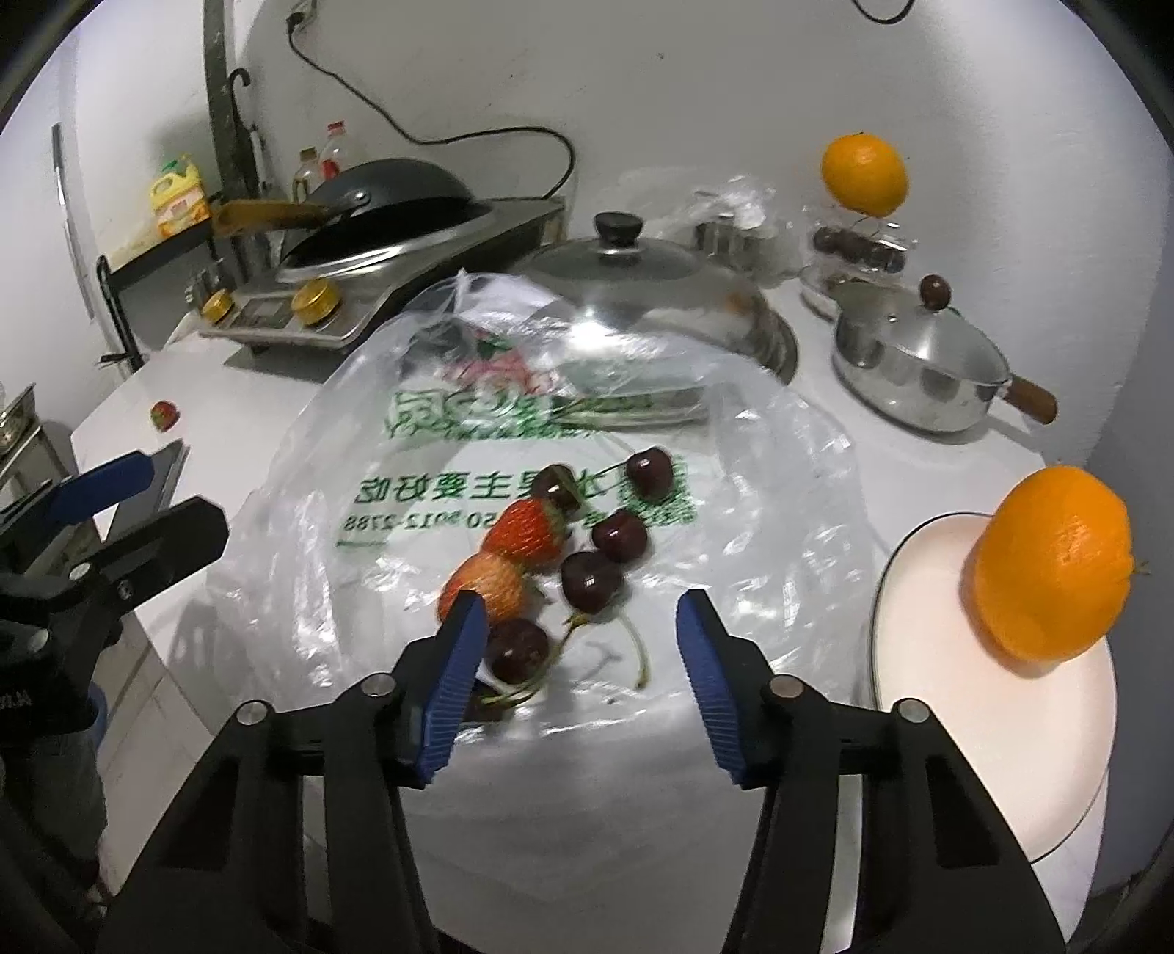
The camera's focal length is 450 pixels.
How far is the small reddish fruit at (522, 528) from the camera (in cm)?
20.3
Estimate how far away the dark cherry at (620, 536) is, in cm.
20.7
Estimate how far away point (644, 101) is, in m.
0.439
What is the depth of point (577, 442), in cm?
28.0
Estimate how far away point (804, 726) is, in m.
0.061
